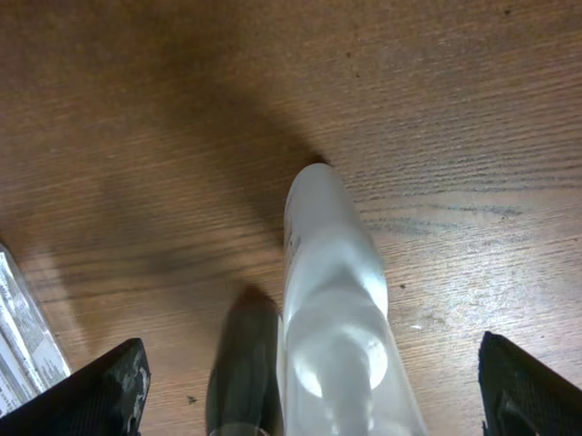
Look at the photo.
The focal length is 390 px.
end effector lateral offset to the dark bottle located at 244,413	Left 0.9 inches.
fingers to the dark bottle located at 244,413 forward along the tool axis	1.5 inches.
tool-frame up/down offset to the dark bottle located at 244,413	Down 2.6 inches.
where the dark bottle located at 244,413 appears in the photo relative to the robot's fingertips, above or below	Below.
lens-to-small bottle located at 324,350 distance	3.8 inches.
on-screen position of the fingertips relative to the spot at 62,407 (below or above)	Above.
